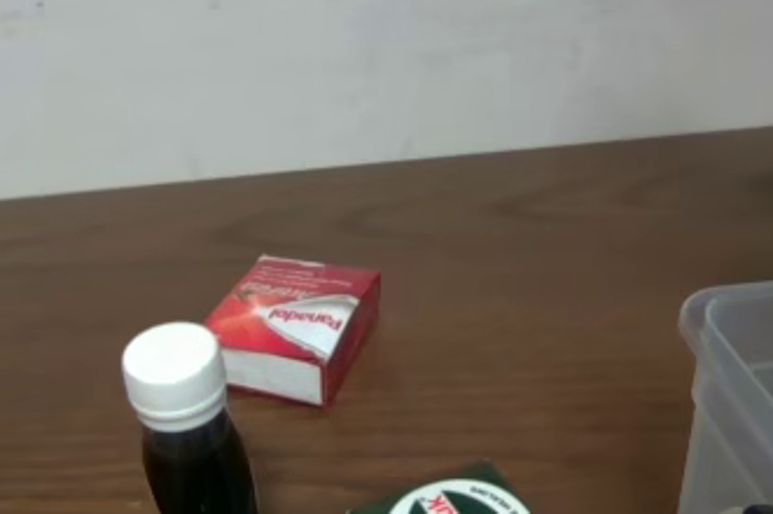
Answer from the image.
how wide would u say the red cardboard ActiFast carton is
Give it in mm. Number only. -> 77
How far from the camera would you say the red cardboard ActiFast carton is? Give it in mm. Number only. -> 379
